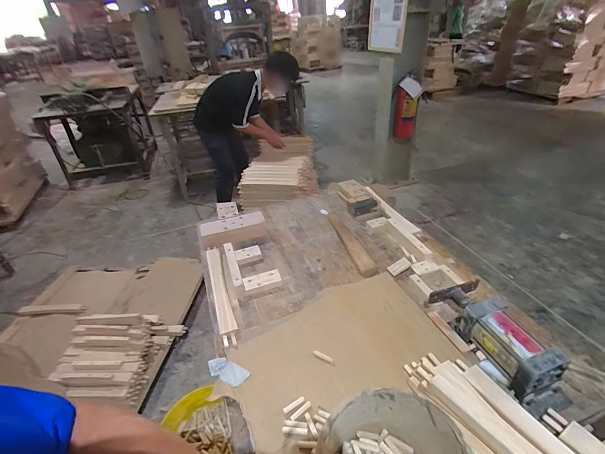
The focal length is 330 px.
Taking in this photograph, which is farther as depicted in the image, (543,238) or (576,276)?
(543,238)

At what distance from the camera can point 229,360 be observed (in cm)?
77.2

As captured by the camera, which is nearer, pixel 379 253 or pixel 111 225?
pixel 379 253

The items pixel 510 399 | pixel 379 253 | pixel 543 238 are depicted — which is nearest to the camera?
pixel 510 399

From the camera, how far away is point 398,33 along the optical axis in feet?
7.338

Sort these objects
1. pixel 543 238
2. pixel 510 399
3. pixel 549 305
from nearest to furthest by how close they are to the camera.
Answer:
1. pixel 510 399
2. pixel 549 305
3. pixel 543 238

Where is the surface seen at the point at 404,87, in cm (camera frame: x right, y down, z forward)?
(76.4, -104.2, 245.6)

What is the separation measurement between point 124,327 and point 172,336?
22.1 cm

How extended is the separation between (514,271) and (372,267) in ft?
4.601

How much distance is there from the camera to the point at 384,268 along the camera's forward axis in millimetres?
1010

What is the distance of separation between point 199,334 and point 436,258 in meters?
1.297

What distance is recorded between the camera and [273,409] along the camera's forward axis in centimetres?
67.3

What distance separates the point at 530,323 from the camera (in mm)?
794

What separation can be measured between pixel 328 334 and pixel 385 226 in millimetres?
493

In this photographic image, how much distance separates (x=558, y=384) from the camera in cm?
66.8

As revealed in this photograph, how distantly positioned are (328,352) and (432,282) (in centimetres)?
38.5

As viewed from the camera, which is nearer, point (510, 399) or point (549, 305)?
point (510, 399)

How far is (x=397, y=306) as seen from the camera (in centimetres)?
87.0

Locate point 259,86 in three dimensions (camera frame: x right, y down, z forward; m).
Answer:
(-0.270, -0.878, 2.051)

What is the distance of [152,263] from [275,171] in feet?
3.176

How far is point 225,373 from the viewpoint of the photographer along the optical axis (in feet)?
2.453

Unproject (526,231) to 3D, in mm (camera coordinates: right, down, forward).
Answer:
(1515, 30, 2222)

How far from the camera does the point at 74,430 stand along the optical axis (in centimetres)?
31.8
